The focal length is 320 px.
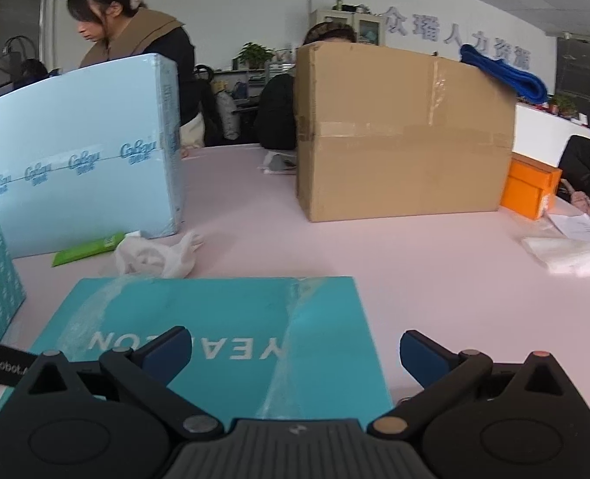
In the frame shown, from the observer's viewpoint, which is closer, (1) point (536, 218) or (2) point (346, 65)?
(2) point (346, 65)

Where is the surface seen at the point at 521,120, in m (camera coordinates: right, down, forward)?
(2.237, -1.209, 2.472)

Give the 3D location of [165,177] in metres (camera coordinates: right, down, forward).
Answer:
(-0.182, -0.089, 0.424)

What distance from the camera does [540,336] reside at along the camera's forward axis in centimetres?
26.8

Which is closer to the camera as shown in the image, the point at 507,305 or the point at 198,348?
the point at 198,348

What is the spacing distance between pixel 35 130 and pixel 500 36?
5521 millimetres

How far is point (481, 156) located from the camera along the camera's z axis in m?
0.503

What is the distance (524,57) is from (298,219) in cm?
562.5

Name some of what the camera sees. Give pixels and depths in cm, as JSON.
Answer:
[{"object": "orange box", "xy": [531, 186], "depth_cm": 53.5}, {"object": "cardboard box", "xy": [400, 138], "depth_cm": 46.1}]

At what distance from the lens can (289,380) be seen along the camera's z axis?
207 mm

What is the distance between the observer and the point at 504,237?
47.6 centimetres

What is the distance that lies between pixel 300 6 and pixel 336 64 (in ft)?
12.138

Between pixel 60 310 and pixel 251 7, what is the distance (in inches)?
154.29

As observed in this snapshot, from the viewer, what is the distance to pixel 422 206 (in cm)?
53.1

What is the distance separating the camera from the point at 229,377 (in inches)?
8.26

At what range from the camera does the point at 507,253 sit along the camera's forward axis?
1.400ft

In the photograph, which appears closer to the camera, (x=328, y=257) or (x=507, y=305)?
(x=507, y=305)

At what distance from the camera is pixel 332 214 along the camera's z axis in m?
0.502
